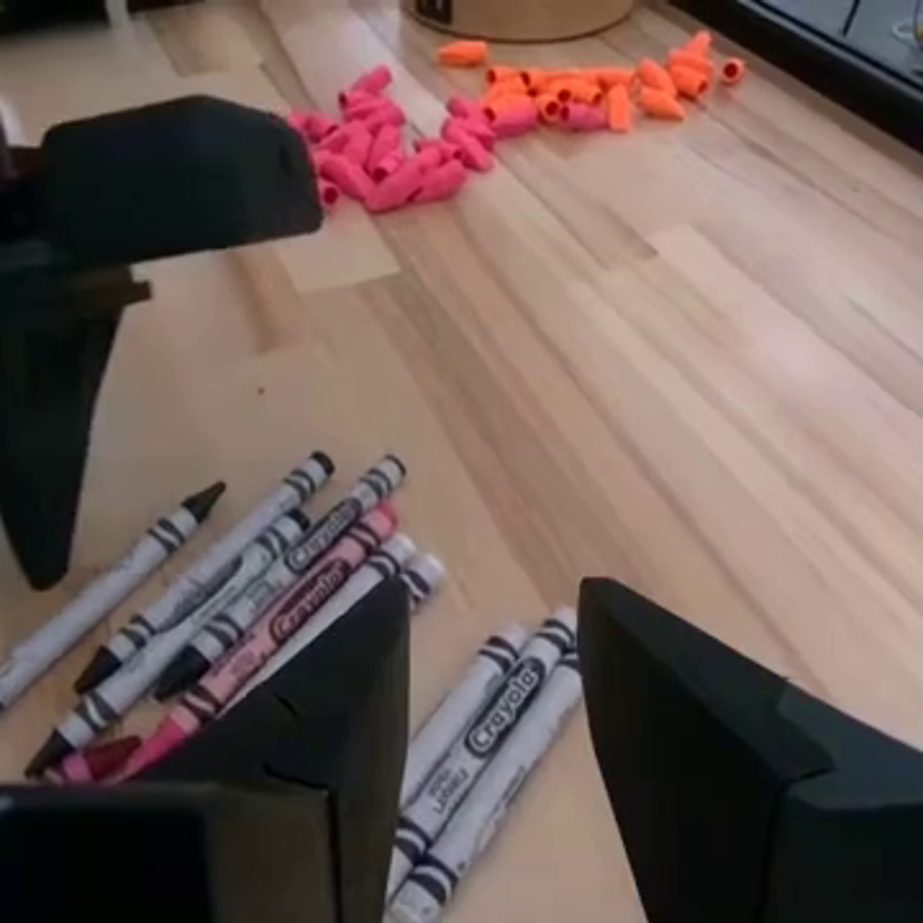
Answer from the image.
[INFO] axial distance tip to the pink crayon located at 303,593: 9.5 cm
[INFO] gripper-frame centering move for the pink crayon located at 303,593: left by 4.2 cm; down by 5.1 cm
